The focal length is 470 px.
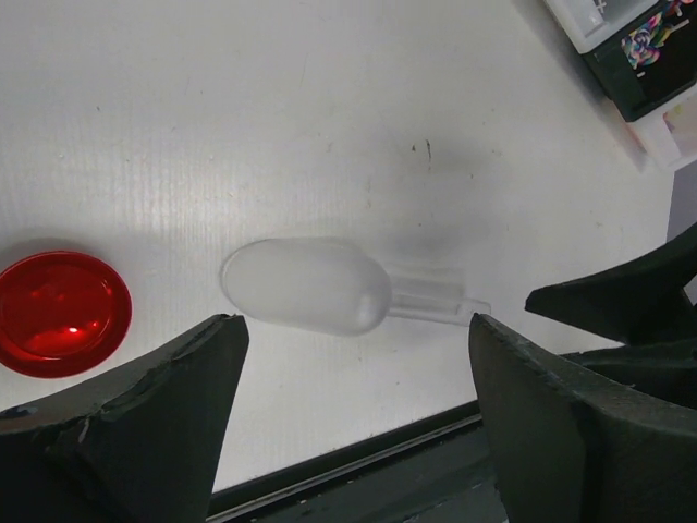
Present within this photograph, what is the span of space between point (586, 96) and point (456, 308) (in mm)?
279

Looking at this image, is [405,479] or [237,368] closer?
[237,368]

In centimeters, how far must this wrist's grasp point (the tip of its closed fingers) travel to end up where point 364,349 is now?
21.8

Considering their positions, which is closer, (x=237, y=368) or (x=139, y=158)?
(x=237, y=368)

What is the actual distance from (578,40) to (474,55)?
10.9cm

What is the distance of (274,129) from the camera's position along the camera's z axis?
11.56 inches

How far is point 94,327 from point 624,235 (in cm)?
59.8

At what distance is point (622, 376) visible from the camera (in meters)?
0.237

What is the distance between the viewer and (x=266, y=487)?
0.329 meters

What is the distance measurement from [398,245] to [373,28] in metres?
0.155

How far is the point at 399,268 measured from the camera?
0.370 meters

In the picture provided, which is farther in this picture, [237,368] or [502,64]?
[502,64]

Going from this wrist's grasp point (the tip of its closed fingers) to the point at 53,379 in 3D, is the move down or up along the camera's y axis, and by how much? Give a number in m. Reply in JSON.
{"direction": "down", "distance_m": 0.040}

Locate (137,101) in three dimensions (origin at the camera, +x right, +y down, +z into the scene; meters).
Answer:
(-0.109, -0.083, 0.247)

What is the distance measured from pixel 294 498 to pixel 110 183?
250mm

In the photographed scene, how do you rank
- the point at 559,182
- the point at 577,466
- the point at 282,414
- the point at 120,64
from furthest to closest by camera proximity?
the point at 559,182, the point at 282,414, the point at 120,64, the point at 577,466

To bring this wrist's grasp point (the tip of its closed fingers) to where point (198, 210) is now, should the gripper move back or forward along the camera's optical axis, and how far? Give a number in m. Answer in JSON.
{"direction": "forward", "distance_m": 0.124}

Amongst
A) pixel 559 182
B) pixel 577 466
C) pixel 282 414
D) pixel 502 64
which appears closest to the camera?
pixel 577 466

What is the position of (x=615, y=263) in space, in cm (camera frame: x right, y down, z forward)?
(33.7, 0.2, 58.5)

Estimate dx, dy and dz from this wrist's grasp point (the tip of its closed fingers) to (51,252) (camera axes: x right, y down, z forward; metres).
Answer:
(-0.143, -0.024, 0.078)

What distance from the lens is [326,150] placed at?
317mm

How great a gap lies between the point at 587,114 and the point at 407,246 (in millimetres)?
288

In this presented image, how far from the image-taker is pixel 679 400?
0.229 m

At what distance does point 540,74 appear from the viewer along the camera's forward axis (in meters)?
0.444

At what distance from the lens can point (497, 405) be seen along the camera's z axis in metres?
0.118

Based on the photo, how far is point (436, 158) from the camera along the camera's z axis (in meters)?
0.377

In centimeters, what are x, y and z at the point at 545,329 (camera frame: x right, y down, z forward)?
(21.5, 7.4, 51.0)
